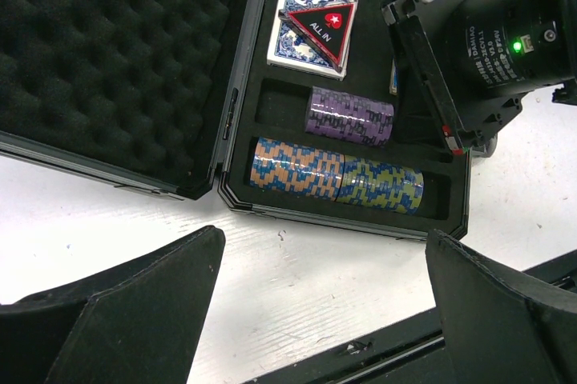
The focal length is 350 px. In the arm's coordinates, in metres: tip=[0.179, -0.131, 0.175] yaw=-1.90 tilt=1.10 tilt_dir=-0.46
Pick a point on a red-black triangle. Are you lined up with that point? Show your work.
Red-black triangle: at (323, 23)
Going straight down, the gripper lands at: (284, 250)
Error right in the picture ≈ 0.019 m
Error up in the picture ≈ 0.184 m
Picture right, in the arm's axes = (cos(yaw), sin(yaw)) = (cos(-1.90), sin(-1.90)) = (-0.323, -0.946)
Picture up, in the arm's axes = (-sin(yaw), cos(yaw)) = (0.946, -0.323)
Move = error right * picture right + error up * picture up = 0.019 * (-0.323, -0.946) + 0.184 * (0.946, -0.323) = (0.168, -0.077) m
Target = tip + move = (0.179, -0.131) + (0.168, -0.077) = (0.347, -0.208) m
Length of the move = sqrt(0.168^2 + (-0.077)^2) = 0.185 m
Lined up (within 0.02 m)? 0.185 >= 0.02, so no
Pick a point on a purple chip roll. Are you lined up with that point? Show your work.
Purple chip roll: at (349, 118)
Going straight down, the gripper lands at: (284, 250)
Error right in the picture ≈ 0.040 m
Error up in the picture ≈ 0.101 m
Picture right, in the arm's axes = (cos(yaw), sin(yaw)) = (cos(-1.90), sin(-1.90)) = (-0.323, -0.946)
Picture up, in the arm's axes = (-sin(yaw), cos(yaw)) = (0.946, -0.323)
Move = error right * picture right + error up * picture up = 0.040 * (-0.323, -0.946) + 0.101 * (0.946, -0.323) = (0.083, -0.070) m
Target = tip + move = (0.179, -0.131) + (0.083, -0.070) = (0.262, -0.201) m
Length of the move = sqrt(0.083^2 + (-0.070)^2) = 0.109 m
Lined up (within 0.02 m)? 0.109 >= 0.02, so no
